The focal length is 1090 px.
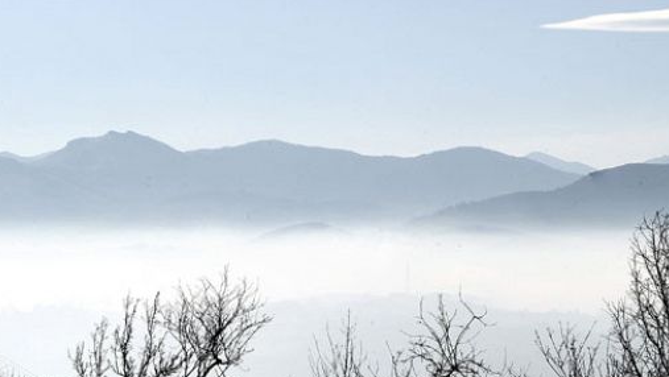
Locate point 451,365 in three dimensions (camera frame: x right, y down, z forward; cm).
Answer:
(274, 415, 2564)

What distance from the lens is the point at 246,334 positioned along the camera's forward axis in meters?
45.8

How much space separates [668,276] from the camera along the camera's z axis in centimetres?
3518

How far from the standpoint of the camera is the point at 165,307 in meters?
47.2

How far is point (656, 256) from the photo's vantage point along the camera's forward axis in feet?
116

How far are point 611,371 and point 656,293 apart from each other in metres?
2.91

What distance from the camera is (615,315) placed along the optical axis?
117 ft

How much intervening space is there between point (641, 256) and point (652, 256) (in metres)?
1.43

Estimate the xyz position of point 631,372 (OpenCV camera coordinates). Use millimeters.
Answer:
(9050, 5621, 33715)

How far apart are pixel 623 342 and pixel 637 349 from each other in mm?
4588

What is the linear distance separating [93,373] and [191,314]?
16.9 ft

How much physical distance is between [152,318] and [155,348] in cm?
118

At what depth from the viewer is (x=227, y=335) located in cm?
4080

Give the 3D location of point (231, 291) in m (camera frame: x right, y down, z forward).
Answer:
(-4.16, 4.19, 44.01)

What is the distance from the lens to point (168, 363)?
3855 cm

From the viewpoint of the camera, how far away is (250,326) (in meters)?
39.7

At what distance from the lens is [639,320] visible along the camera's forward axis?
37924 millimetres

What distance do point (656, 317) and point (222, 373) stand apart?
543 inches
